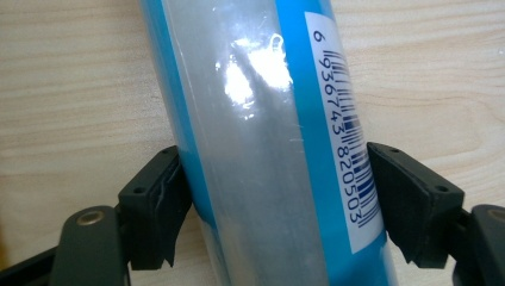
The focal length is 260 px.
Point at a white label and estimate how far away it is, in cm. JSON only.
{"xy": [359, 193], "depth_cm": 7.1}
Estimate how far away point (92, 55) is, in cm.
10.8
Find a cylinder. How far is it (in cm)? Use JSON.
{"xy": [249, 58], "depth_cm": 6.6}
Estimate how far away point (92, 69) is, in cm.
10.8
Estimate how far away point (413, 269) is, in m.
0.120
